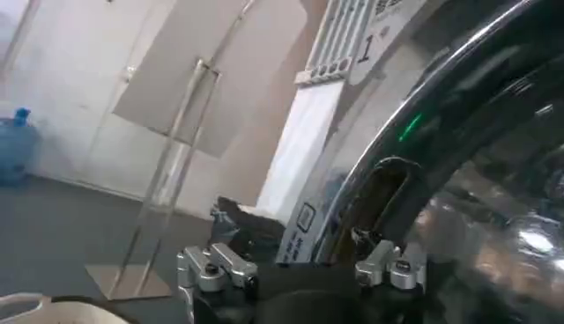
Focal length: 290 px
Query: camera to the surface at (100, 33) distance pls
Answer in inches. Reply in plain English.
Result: The surface at (100, 33) is at a depth of 95 inches.
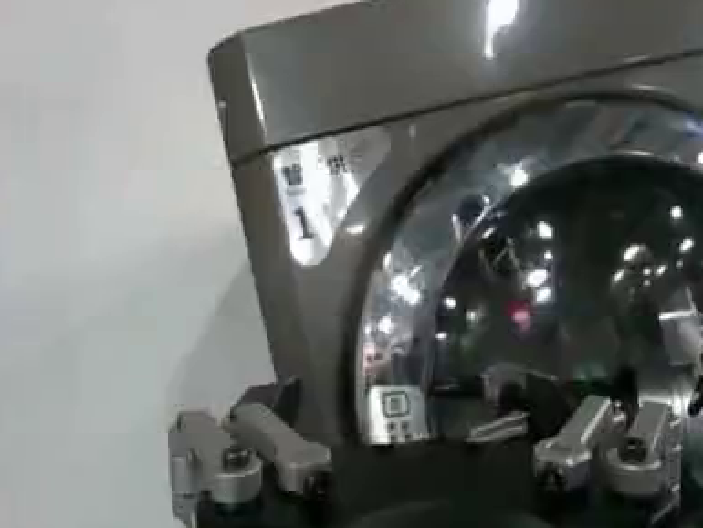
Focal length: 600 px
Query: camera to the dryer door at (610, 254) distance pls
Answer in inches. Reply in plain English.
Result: The dryer door at (610, 254) is at a depth of 24 inches.
